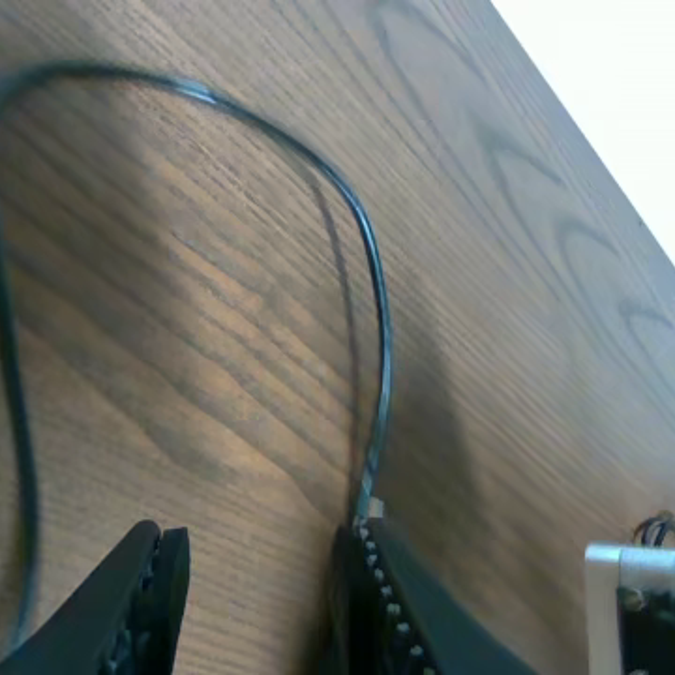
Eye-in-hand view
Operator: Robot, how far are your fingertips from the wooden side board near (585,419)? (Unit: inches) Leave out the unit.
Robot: 14.5
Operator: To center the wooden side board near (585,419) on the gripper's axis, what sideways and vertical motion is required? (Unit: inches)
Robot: right 8.3 and down 5.9
